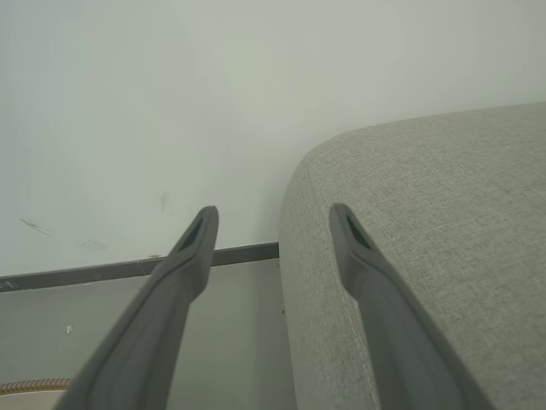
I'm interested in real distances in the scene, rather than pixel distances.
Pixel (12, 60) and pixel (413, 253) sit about 476 mm from each other.
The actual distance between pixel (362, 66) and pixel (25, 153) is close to 500 mm.
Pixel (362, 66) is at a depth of 367 mm.
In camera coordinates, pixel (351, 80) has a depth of 378 mm.
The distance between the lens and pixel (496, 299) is 133 mm.
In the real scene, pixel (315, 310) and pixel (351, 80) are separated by 309 mm, point to point.
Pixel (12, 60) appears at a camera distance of 317 mm.
